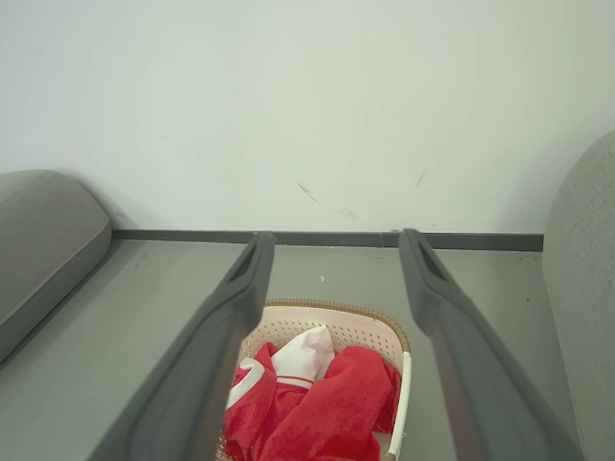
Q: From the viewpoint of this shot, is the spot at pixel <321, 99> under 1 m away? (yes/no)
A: yes
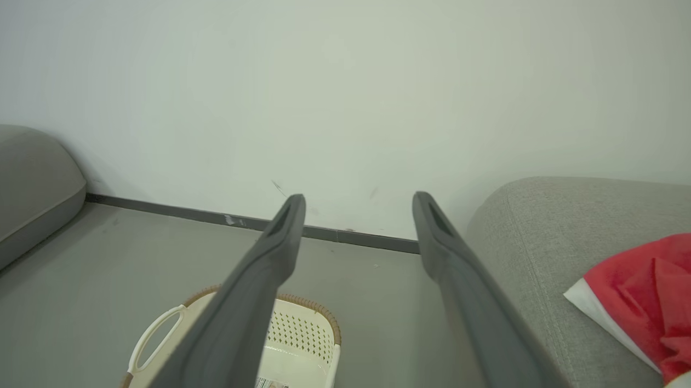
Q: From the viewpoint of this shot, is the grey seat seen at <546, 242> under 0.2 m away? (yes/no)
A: no
